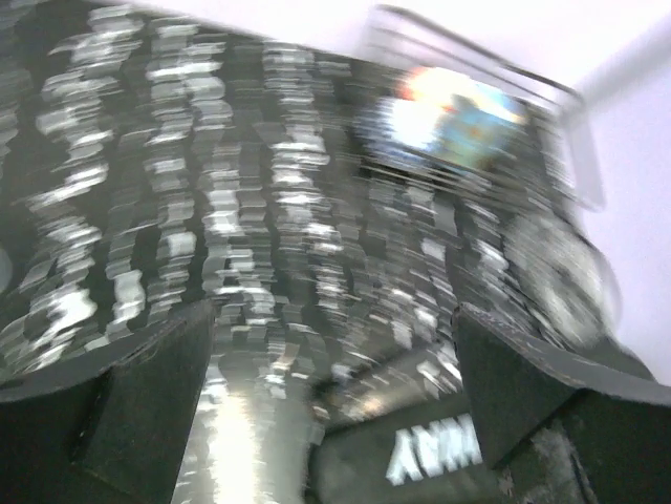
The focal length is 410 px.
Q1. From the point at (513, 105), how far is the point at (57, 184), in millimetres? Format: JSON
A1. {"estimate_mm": 599}

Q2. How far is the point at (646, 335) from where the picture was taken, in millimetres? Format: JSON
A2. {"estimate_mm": 771}

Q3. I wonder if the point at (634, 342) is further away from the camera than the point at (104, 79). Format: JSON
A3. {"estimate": true}

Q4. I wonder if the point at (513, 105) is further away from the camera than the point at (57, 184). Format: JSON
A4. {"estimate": true}

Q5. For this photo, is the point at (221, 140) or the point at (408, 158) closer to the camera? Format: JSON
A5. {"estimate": "point at (221, 140)"}

